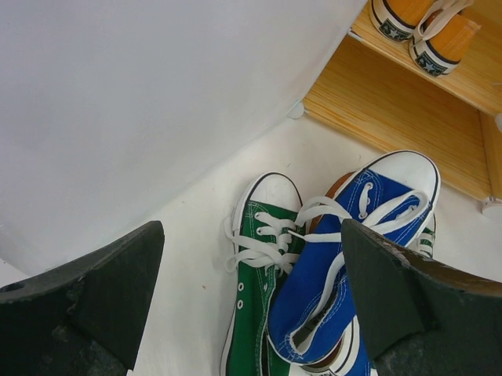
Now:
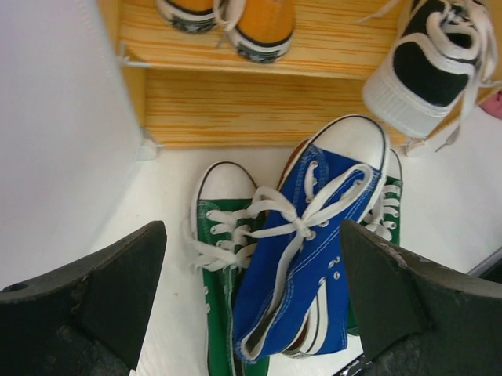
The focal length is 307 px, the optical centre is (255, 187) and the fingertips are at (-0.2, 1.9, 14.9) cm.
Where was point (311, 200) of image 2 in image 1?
[364, 216]
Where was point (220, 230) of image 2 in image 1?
[266, 232]
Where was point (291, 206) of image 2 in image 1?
[349, 215]
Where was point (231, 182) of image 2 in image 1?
[281, 192]
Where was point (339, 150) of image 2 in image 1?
[395, 177]
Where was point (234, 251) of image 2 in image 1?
[278, 254]
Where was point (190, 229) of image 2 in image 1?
[231, 228]
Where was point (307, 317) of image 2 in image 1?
[343, 333]
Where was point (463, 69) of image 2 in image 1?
out of view
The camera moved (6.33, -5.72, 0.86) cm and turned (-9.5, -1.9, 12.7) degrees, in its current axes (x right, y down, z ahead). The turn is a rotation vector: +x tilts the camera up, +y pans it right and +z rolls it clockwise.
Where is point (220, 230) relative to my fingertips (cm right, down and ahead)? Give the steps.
Same point in image 1: (266, 232)
Lens distortion: small
With the camera's turn undone = (266, 232) rotated by (9.5, 1.9, -12.7) degrees = (280, 177)
Disparity in x = 280 - 220 = 60 px
Pixels from centre = 280 - 255 = 25 px
Depth = (focal length * move right - pixels from centre * move ahead) / disparity = (307 * 6.33 - 25 * 0.86) / 60 = (1943.31 - 21.5) / 60 = 1921.81 / 60 = 32.0 cm
Right of the camera = (x - centre x) * depth / focal length = (220 - 255) * 32.0 / 307 = -3.6 cm
Down from the camera = (y - centre y) * depth / focal length = (230 - 187) * 32.0 / 307 = 4.5 cm
From the fingertips = (right, down, depth) - fingertips = (-3.6, 4.5, 32.0) - (-0.2, 1.9, 14.9) = (-3.4, 2.6, 17.1) cm
Between the fingers? no
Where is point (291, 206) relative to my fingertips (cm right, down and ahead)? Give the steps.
Same point in image 1: (349, 215)
Lens distortion: small
With the camera's turn undone = (349, 215) rotated by (9.5, 1.9, -12.7) degrees = (359, 142)
Disparity in x = 359 - 291 = 68 px
Pixels from centre = 359 - 255 = 104 px
Depth = (focal length * move right - pixels from centre * move ahead) / disparity = (307 * 6.33 - 104 * 0.86) / 68 = (1943.31 - 89.44) / 68 = 1853.87 / 68 = 27.3 cm
Right of the camera = (x - centre x) * depth / focal length = (291 - 255) * 27.3 / 307 = 3.2 cm
Down from the camera = (y - centre y) * depth / focal length = (206 - 187) * 27.3 / 307 = 1.7 cm
From the fingertips = (right, down, depth) - fingertips = (3.2, 1.7, 27.3) - (-0.2, 1.9, 14.9) = (3.4, -0.2, 12.4) cm
Between the fingers? no
